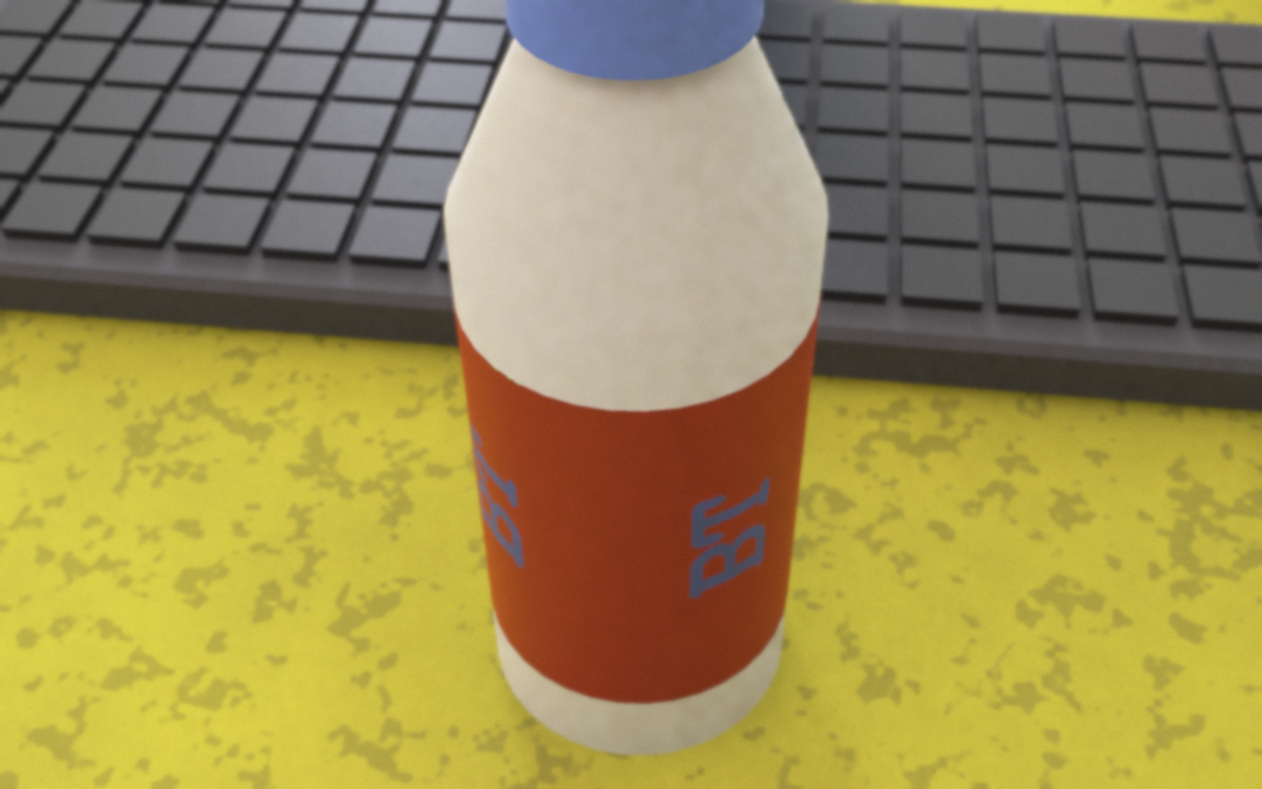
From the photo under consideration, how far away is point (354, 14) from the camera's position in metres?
0.374

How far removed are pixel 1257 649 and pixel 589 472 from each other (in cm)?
13.3

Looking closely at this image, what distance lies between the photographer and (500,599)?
0.231m

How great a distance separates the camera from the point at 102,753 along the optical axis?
0.790ft

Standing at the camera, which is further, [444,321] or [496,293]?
[444,321]

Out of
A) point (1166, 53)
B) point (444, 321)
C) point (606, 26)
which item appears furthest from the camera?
point (1166, 53)

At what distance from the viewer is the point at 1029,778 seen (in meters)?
0.236

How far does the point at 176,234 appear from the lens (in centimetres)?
31.0

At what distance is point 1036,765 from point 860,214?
125 millimetres

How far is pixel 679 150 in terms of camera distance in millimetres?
166

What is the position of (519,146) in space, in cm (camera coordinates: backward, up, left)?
(-17.2, 2.9, 1.3)

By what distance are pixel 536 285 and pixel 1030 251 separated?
16.3 centimetres

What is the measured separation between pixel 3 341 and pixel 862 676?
193 mm

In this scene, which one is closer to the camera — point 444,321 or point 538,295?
point 538,295

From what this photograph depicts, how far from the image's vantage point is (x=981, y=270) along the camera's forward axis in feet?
0.996

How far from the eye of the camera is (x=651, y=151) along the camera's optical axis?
166 millimetres

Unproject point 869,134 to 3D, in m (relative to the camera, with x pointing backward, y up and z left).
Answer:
(-0.335, 0.059, -0.054)

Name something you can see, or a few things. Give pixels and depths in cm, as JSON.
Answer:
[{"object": "keyboard", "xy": [911, 120], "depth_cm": 33.7}]
